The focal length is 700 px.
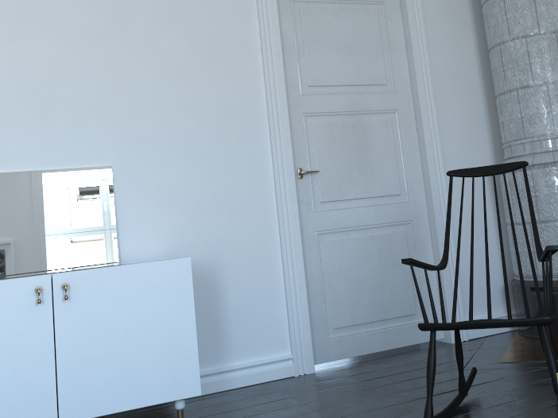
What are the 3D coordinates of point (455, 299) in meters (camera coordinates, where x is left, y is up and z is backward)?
(-0.77, -0.39, -3.09)

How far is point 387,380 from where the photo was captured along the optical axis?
3.67 meters

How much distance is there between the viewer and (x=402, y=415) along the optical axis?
119 inches

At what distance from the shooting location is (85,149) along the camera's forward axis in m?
3.75

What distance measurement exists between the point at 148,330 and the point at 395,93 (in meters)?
2.22

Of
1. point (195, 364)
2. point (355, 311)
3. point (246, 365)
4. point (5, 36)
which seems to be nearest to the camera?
point (195, 364)

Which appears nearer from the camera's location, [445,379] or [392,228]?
[445,379]

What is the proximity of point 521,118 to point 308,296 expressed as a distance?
1694 millimetres

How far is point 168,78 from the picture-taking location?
3915 millimetres

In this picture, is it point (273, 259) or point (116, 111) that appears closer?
point (116, 111)

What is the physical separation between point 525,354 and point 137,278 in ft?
6.92

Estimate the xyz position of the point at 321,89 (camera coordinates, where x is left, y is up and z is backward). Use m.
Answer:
(-0.26, 0.74, -4.31)

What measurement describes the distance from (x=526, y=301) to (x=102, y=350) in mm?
1825

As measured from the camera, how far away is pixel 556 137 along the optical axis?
13.5 feet

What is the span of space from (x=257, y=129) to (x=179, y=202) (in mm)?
622

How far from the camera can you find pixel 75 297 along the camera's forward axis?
3157 millimetres

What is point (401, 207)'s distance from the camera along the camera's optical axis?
4441 millimetres

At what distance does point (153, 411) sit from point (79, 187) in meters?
1.17

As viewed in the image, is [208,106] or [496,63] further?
[496,63]

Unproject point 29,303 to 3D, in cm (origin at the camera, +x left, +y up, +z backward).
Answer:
(104, -38, -309)

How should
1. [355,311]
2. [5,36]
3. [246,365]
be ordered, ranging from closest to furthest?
[5,36] < [246,365] < [355,311]

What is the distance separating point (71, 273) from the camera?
3.15 m

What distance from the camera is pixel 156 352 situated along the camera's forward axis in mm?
3263
